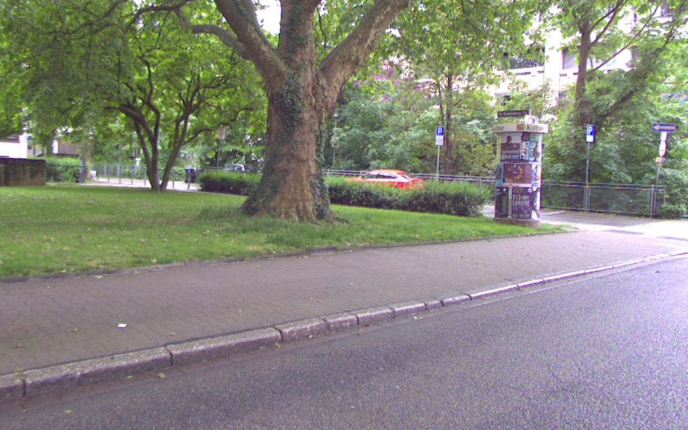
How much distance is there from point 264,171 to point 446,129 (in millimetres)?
18437

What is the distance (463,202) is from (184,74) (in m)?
14.7

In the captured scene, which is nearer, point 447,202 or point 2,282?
point 2,282

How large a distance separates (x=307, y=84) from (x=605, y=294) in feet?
22.0

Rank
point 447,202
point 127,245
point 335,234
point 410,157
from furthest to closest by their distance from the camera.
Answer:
point 410,157 → point 447,202 → point 335,234 → point 127,245

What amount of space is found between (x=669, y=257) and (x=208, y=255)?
31.2 ft

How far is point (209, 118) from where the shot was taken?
30.6 metres

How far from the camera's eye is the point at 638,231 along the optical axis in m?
17.6

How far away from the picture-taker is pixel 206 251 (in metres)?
8.78

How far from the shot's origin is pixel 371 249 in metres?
10.7

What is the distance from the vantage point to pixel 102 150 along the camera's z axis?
2311 inches

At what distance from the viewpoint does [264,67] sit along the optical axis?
37.8 ft

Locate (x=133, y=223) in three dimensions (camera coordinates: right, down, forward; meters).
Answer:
(-4.17, 0.17, 11.35)

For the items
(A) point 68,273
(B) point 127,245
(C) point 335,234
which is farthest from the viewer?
(C) point 335,234

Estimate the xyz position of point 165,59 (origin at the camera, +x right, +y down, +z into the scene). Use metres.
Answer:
(-7.49, -6.27, 23.85)

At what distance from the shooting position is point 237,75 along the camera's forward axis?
25127 millimetres

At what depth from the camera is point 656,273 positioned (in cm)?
1058

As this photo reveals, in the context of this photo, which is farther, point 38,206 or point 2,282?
point 38,206

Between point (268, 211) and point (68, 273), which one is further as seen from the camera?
point (268, 211)

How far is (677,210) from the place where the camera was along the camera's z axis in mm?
27083

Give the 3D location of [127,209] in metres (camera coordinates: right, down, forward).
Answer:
(-5.54, -0.12, 14.64)

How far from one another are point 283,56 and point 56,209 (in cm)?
674

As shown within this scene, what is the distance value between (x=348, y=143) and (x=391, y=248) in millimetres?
24236
